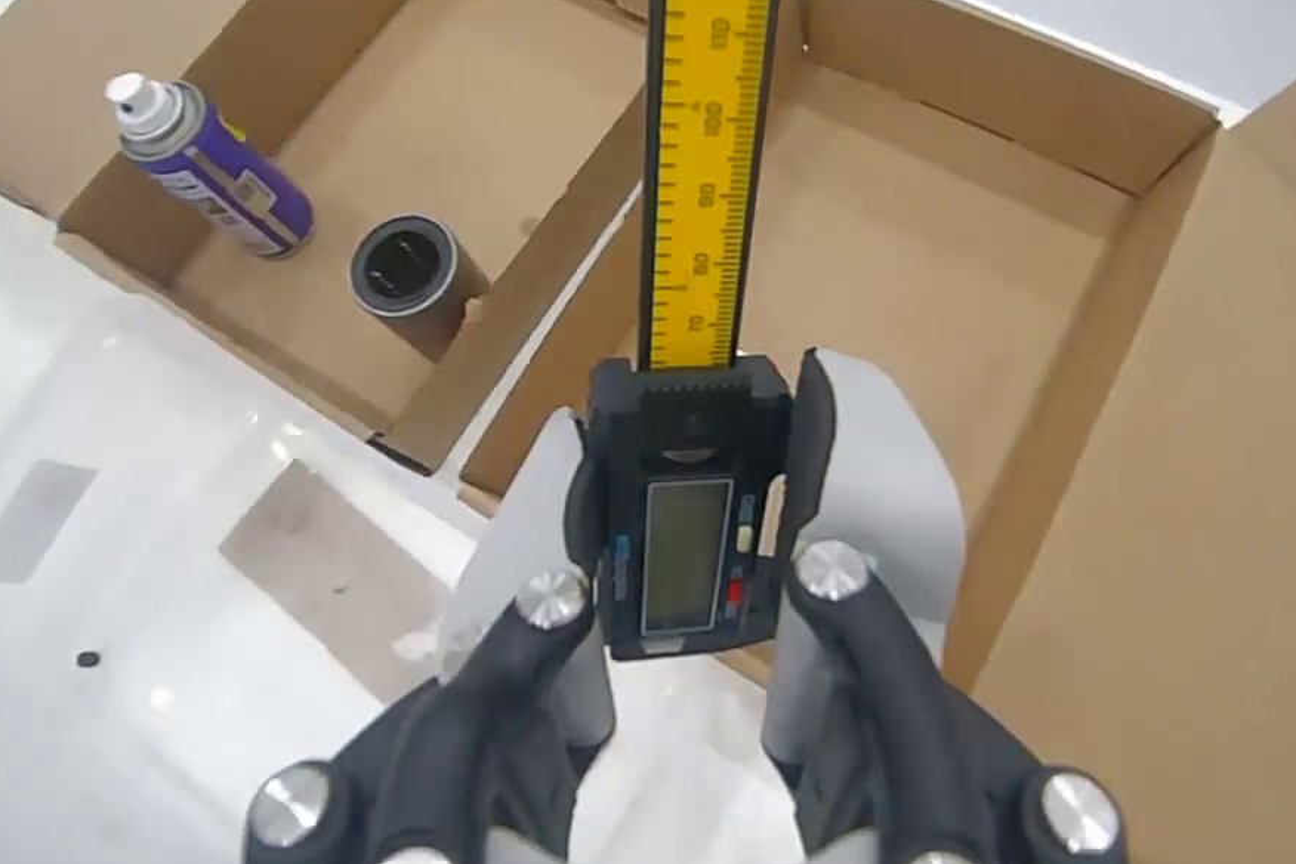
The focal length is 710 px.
**Okay, and how long is the spray can at 213,173? Report lengths in inches. No need to be exact.**
Best guess, 4 in.

**Please identify which of the digital caliper at 706,48 and the dark cylinder at 409,267 is nearest the camera.**
It looks like the digital caliper is nearer.

**how wide is the spray can at 213,173, more than 3 in? Yes or no?**
No.

